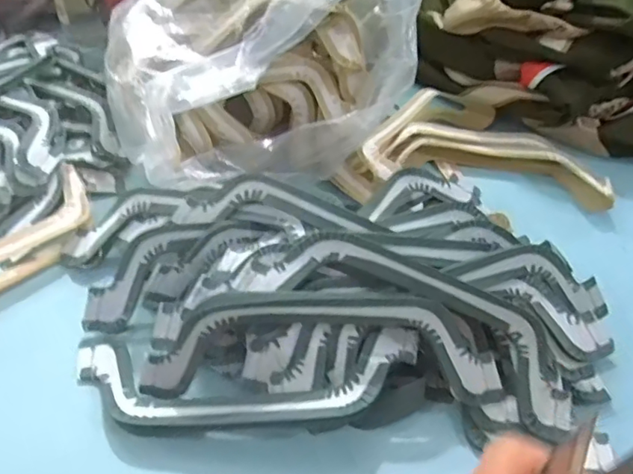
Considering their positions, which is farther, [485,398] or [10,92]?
[10,92]

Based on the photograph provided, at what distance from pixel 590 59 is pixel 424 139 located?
0.710 feet

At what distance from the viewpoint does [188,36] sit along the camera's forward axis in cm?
54.1

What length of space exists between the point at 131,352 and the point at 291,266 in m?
0.152

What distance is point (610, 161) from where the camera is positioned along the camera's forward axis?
641 millimetres

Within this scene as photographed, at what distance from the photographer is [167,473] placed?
37.7 centimetres

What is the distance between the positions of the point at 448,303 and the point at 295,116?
0.282m

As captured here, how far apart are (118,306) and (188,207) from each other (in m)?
0.105

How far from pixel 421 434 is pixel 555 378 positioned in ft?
0.371

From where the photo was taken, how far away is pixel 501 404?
41.5 centimetres

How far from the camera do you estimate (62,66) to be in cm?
70.3

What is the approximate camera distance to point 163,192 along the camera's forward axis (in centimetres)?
50.3

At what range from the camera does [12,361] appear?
0.431 metres

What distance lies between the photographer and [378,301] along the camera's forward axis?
0.409m

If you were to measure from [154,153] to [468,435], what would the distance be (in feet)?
1.122

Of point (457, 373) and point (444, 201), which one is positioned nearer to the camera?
point (457, 373)

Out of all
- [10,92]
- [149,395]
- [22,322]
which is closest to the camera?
[149,395]

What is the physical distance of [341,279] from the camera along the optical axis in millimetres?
425

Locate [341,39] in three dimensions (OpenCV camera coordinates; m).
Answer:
(0.025, -0.202, 0.558)

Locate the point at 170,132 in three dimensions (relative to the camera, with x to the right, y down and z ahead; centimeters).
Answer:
(-12.8, -9.1, 47.1)

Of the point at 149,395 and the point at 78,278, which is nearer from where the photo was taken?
the point at 149,395

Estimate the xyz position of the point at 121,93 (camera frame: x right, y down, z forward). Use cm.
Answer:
(-19.6, -14.4, 54.2)

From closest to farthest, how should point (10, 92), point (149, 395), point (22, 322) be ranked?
1. point (149, 395)
2. point (22, 322)
3. point (10, 92)
